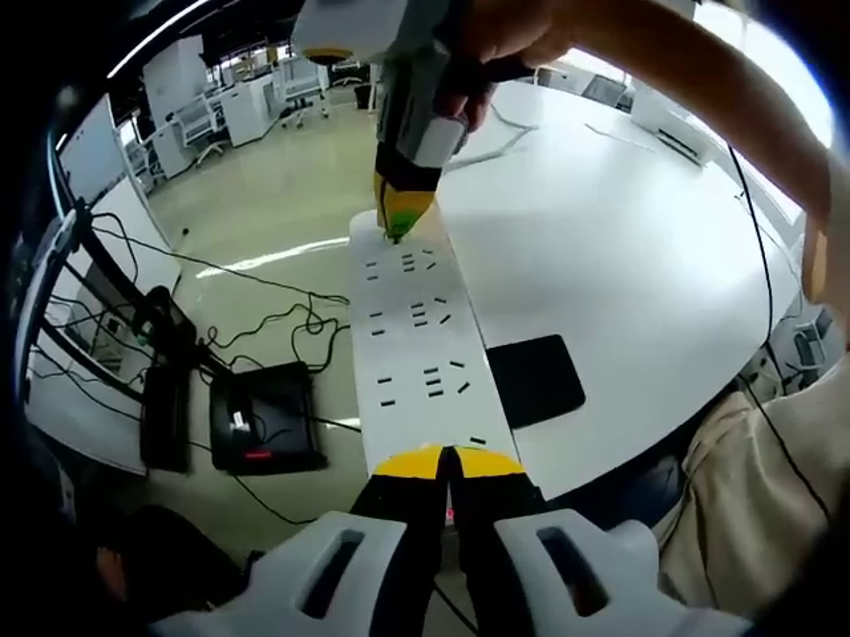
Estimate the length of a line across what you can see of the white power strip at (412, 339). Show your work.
Actual size ≈ 7.1 cm
Edges: (355, 347), (478, 330)
Apparent size = √((478 - 355)² + (347 - 330)²) = 124 px
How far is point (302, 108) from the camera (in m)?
2.640
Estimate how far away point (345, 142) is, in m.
1.986
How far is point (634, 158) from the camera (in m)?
0.435
